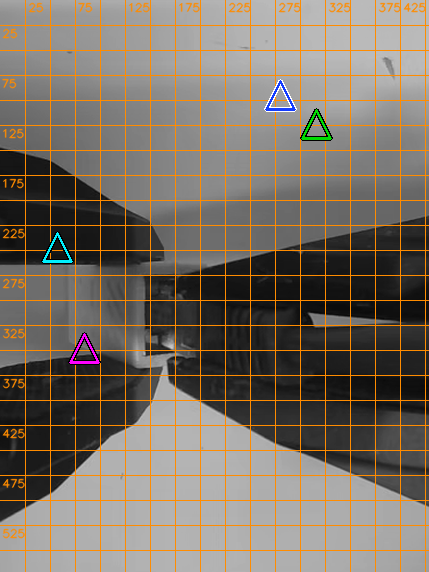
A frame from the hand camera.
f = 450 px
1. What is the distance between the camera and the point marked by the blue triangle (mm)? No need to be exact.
About 130 mm.
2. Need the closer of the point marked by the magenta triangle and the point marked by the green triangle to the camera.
The point marked by the magenta triangle, it seems.
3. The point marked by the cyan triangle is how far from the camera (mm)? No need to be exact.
I'd say 63 mm.
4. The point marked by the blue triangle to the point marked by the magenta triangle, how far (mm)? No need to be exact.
Roughly 89 mm.
